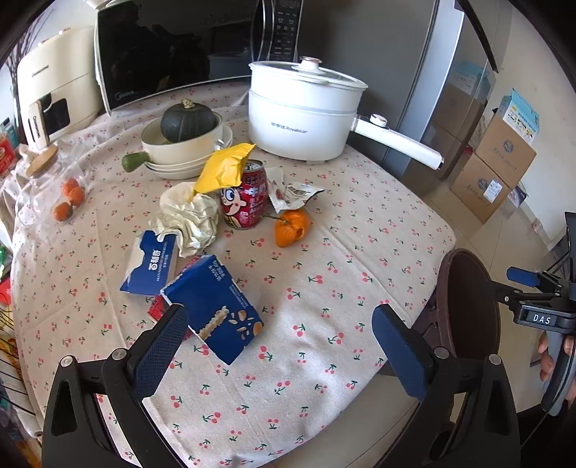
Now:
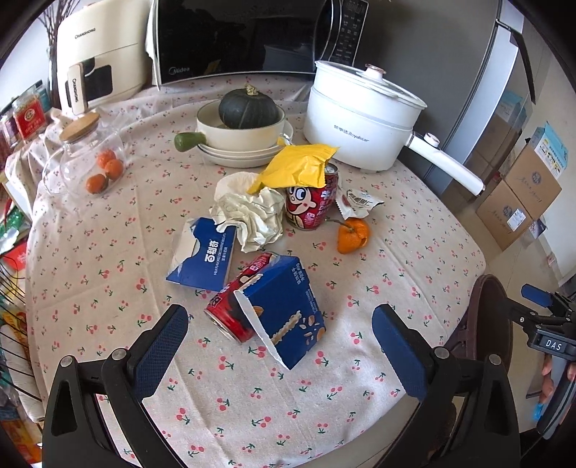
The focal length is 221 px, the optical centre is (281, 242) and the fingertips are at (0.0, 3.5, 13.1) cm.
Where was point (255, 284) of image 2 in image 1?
[174, 284]
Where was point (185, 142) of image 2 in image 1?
[131, 163]
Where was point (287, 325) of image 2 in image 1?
[214, 320]
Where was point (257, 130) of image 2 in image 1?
[194, 141]
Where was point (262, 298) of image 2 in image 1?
[182, 296]
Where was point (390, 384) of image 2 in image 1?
[343, 376]
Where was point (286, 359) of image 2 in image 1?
[221, 354]
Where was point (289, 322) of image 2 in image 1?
[216, 318]
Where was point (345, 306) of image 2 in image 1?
[284, 299]
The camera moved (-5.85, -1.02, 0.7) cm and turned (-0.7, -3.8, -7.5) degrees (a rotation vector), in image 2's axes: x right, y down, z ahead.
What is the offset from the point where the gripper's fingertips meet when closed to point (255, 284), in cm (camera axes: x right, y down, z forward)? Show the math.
Same point in image 1: (174, 284)
Lens distortion: too large to triangulate
Depth by eye: about 15.7 cm
Right of the camera = (x - centre x) * depth / focal length = (255 - 281) * 15.7 / 221 = -1.8 cm
Down from the camera = (y - centre y) * depth / focal length = (284 - 242) * 15.7 / 221 = 3.0 cm
From the fingertips = (right, down, depth) - fingertips = (-1.8, 3.0, 15.7) - (0.0, 3.5, 13.1) = (-1.8, -0.5, 2.6) cm
Between the fingers? no
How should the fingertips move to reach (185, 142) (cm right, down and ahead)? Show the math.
Same point in image 1: (131, 163)
Lens distortion: too large to triangulate
Depth by eye: about 27.1 cm
Right of the camera: about -13.8 cm
Down from the camera: about -14.4 cm
From the fingertips = (right, down, depth) - fingertips = (-13.8, -14.4, 27.1) - (0.0, 3.5, 13.1) = (-13.8, -17.9, 14.0) cm
Between the fingers? no
